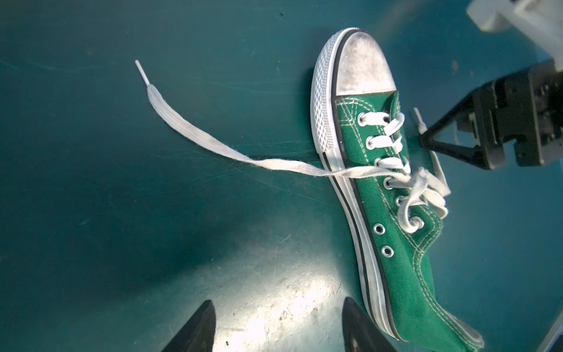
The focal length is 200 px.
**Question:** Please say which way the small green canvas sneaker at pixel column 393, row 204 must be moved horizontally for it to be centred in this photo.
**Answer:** left

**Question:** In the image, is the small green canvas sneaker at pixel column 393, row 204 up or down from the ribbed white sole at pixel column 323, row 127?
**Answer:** down

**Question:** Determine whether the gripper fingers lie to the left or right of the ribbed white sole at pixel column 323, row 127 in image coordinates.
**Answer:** left

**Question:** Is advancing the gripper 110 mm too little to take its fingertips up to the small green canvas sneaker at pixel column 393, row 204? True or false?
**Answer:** false

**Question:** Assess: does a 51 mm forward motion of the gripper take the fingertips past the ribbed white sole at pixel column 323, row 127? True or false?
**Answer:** false

